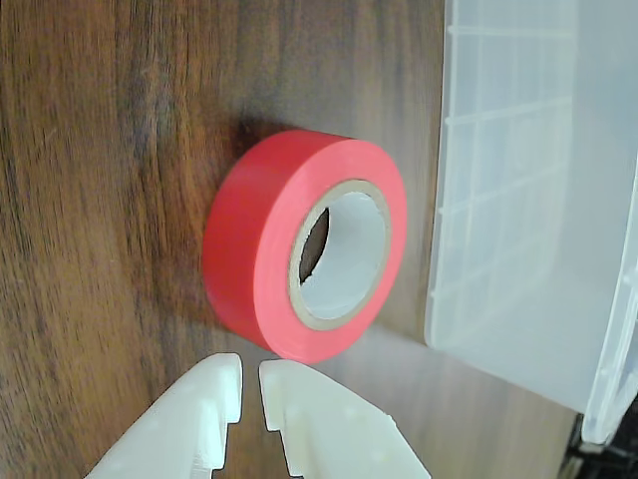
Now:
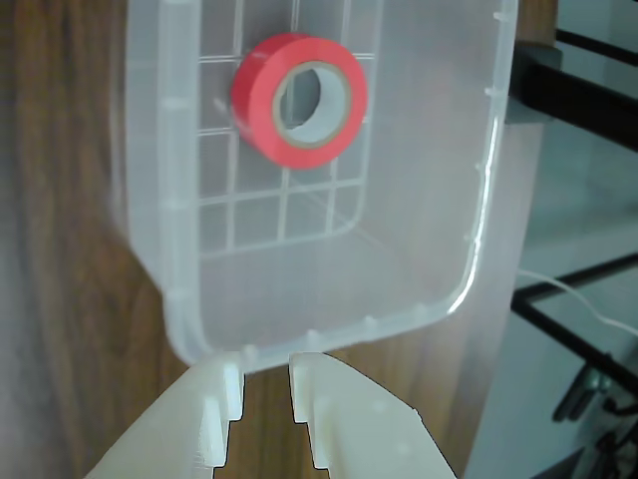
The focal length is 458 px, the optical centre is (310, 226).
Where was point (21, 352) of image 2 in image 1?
out of view
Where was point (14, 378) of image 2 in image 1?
out of view
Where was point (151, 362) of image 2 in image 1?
hidden
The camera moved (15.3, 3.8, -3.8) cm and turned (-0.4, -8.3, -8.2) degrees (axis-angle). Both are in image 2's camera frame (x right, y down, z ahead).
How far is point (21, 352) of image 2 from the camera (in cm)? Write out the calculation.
Same point in image 1: out of view, so can't triangulate
Estimated depth ≈ 22.0 cm
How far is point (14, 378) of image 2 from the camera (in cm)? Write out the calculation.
Same point in image 1: out of view, so can't triangulate
Estimated depth ≈ 22.2 cm
